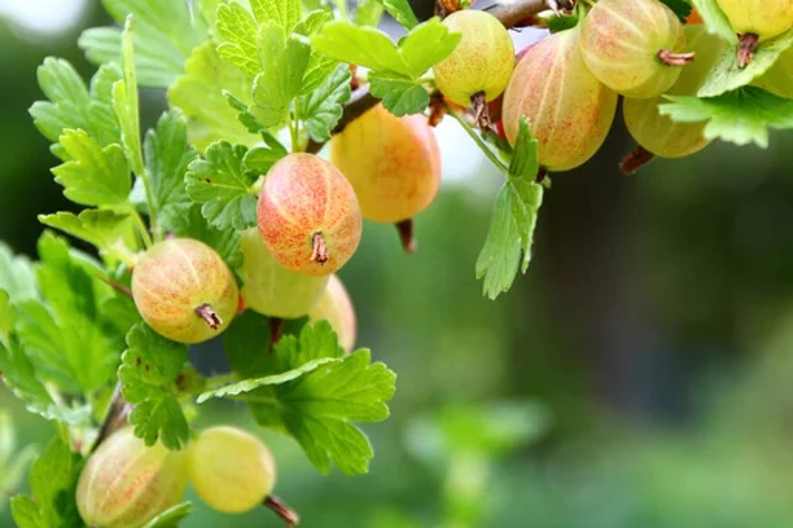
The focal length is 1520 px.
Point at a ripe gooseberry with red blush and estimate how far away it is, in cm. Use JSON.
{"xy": [308, 215], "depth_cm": 24.0}
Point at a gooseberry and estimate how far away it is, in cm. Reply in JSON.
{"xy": [558, 102], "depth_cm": 24.6}
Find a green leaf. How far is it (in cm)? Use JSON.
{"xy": [512, 220], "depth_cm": 25.2}
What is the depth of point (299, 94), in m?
0.25
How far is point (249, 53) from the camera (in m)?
0.25
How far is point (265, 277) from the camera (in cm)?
26.7
